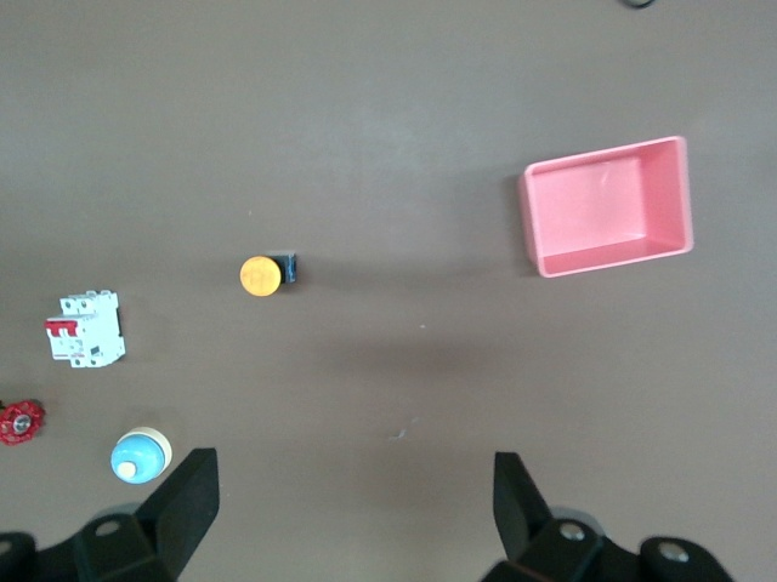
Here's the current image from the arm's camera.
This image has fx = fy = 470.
Prompt: How wide must the gripper open to fit around the yellow cap at 260,273?
Response: 3.9cm.

